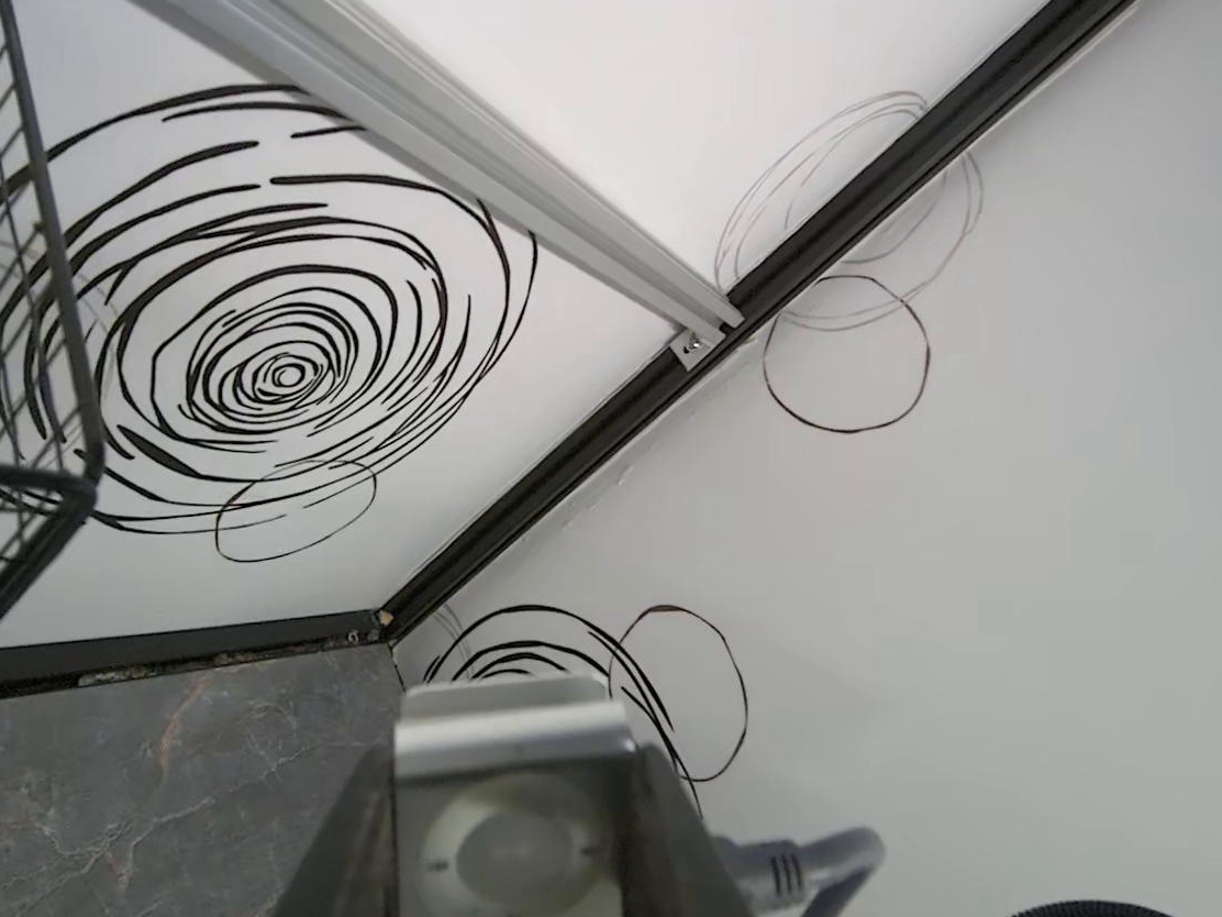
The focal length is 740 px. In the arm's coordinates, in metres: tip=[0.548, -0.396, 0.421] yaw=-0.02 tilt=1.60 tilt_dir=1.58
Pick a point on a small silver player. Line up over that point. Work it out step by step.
Small silver player: pixel (511, 838)
Where the gripper would land: (514, 770)
Error right in the picture ≈ -0.003 m
Error up in the picture ≈ -0.011 m
Picture right, in the arm's axes = (cos(yaw), sin(yaw)) = (cos(-0.02), sin(-0.02)) = (1.000, -0.020)
Picture up, in the arm's axes = (-sin(yaw), cos(yaw)) = (0.020, 1.000)
Move = error right · picture right + error up · picture up = -0.003 · (1.000, -0.020) + (-0.011) · (0.020, 1.000) = (-0.003, -0.011) m
Goal = tip + move = (0.548, -0.396) + (-0.003, -0.011) = (0.545, -0.407) m
Distance to move = √((-0.003)² + (-0.011)²) = 0.011 m
Lined up before the move (within 0.02 m)? 0.011 < 0.02, so yes
